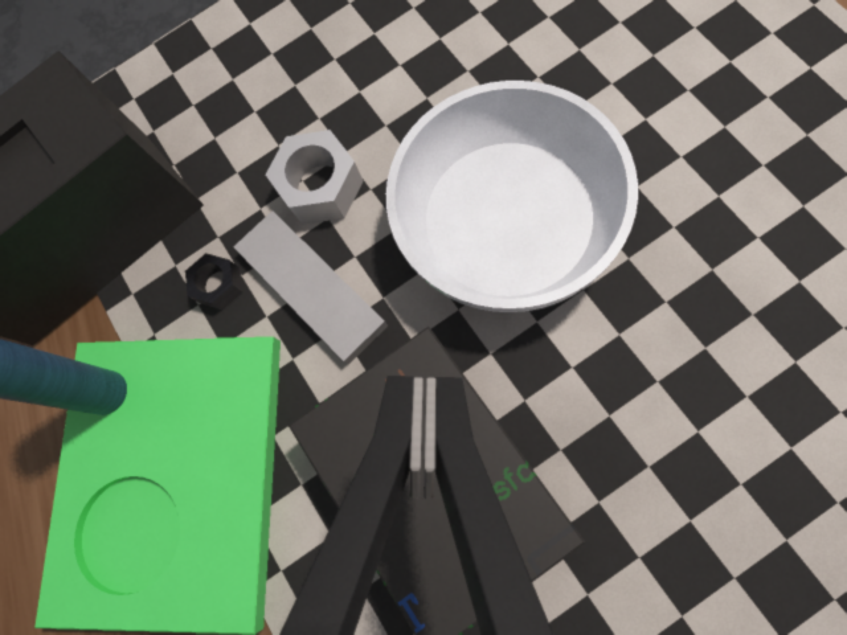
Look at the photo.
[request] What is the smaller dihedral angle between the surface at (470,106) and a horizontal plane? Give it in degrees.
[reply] 82
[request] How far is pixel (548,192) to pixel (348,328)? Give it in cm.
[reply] 10
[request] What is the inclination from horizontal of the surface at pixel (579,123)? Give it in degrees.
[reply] 78
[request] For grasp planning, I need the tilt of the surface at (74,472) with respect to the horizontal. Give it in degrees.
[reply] 0
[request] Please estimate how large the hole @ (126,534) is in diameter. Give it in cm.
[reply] 4
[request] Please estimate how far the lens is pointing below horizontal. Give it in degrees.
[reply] 73
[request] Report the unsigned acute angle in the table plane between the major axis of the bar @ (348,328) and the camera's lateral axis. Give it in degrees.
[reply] 46
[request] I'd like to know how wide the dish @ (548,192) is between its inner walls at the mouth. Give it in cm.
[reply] 8
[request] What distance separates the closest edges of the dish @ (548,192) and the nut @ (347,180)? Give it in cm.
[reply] 2
